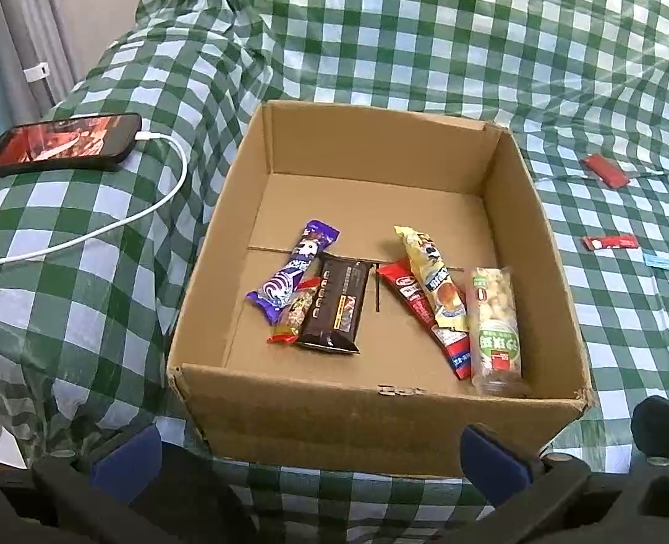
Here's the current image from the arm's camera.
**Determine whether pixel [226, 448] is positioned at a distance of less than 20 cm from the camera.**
No.

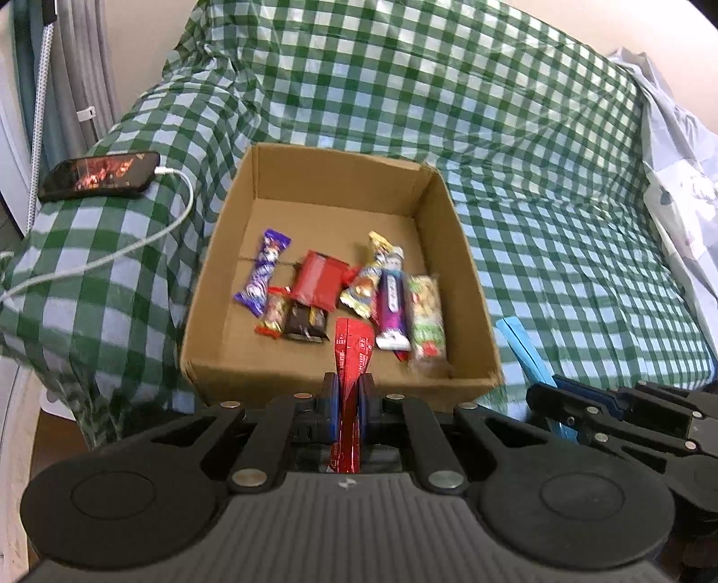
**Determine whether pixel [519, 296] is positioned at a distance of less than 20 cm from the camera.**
No.

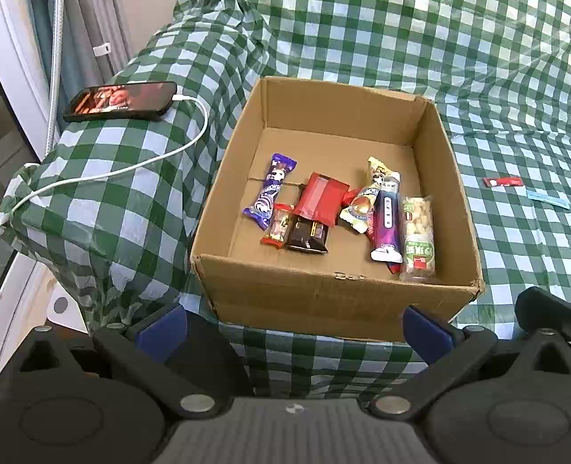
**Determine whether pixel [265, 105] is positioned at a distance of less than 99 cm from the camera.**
Yes.

